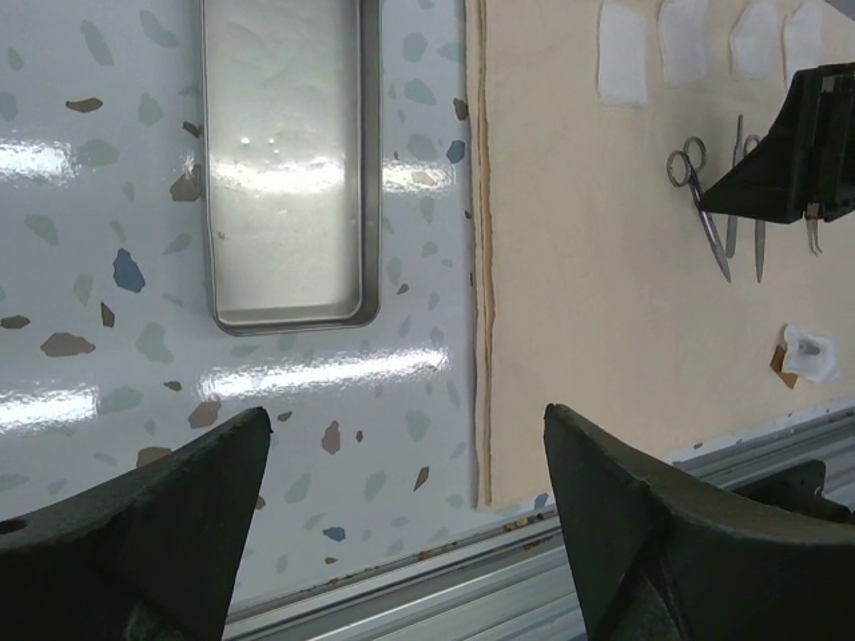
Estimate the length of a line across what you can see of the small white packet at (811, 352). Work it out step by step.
True size ≈ 4.8 cm
Opposite edges: (804, 376), (817, 335)
Size in the image = sqrt((817 - 804)^2 + (376 - 335)^2) = 43 px
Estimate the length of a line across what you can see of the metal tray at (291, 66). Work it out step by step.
True size ≈ 9.5 cm
Opposite edges: (206, 167), (380, 165)
Size in the image = sqrt((380 - 206)^2 + (167 - 165)^2) = 174 px
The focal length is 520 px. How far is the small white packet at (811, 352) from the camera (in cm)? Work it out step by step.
Distance = focal length * true size / size in the image = 520 * 4.8 / 43 = 58.0 cm
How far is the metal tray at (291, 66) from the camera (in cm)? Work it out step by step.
Distance = focal length * true size / size in the image = 520 * 9.5 / 174 = 28.4 cm
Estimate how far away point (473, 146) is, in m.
0.33
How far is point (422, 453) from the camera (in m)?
0.35
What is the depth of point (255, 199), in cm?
27.7
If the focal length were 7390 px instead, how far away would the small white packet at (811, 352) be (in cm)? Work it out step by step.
Distance = focal length * true size / size in the image = 7390 * 4.8 / 43 = 824.9 cm
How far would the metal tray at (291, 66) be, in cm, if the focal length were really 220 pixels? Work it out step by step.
Distance = focal length * true size / size in the image = 220 * 9.5 / 174 = 12.0 cm
